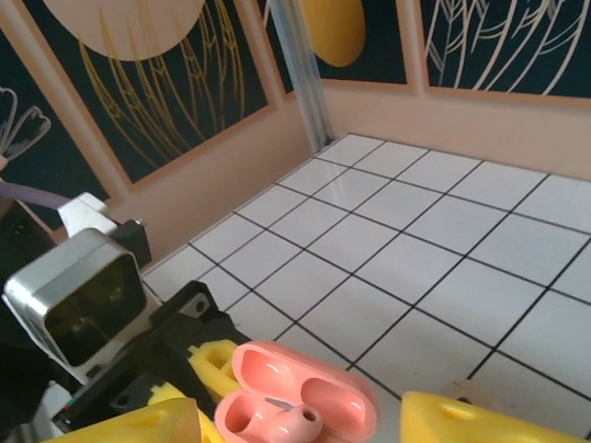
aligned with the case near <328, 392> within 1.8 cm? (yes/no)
No

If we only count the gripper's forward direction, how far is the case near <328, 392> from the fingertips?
Something like 4.7 cm.

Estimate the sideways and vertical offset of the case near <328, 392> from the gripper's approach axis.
It's 1.2 cm right and 3.8 cm down.

